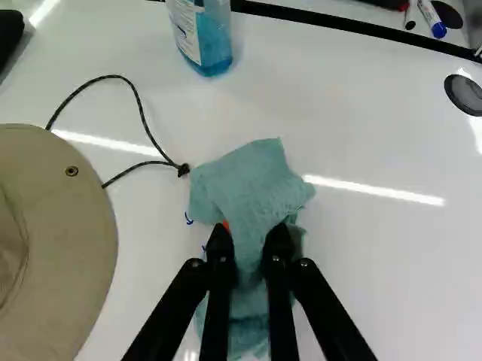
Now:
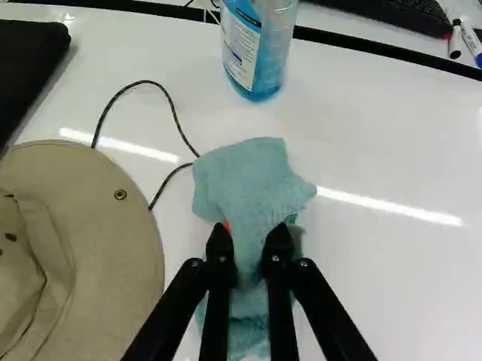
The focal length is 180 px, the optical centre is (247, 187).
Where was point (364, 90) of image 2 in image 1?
[318, 63]
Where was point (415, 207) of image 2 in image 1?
[362, 171]
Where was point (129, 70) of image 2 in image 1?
[82, 51]
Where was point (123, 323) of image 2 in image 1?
[76, 289]
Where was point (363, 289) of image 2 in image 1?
[309, 248]
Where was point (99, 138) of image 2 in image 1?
[52, 119]
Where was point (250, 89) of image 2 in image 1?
[200, 64]
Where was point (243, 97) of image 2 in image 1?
[197, 72]
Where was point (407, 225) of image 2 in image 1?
[353, 188]
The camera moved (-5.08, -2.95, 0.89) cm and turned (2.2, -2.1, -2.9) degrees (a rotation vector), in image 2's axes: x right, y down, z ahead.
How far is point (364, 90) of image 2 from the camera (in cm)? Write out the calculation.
Match in image 1: (318, 63)
Lens distortion: small
With the camera's turn undone = (318, 63) rotated by (-2.2, 2.1, 2.9) degrees = (330, 75)
Parallax in x = 330 - 364 = -34 px
Pixels from centre = 330 - 247 = 83 px
Depth = (focal length × move right - pixels from centre × move ahead) / parallax = (180 × (-5.08) - 83 × 0.89) / (-34) = (-914.4 - 73.87) / (-34) = -988.27 / (-34) = 29.1 cm
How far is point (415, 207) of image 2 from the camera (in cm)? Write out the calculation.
Match in image 1: (362, 171)
Lens distortion: small
With the camera's turn undone = (362, 171) rotated by (-2.2, 2.1, 2.9) degrees = (372, 184)
Parallax in x = 372 - 415 = -43 px
Pixels from centre = 372 - 247 = 125 px
Depth = (focal length × move right - pixels from centre × move ahead) / parallax = (180 × (-5.08) - 125 × 0.89) / (-43) = (-914.4 - 111.25) / (-43) = -1025.65 / (-43) = 23.9 cm
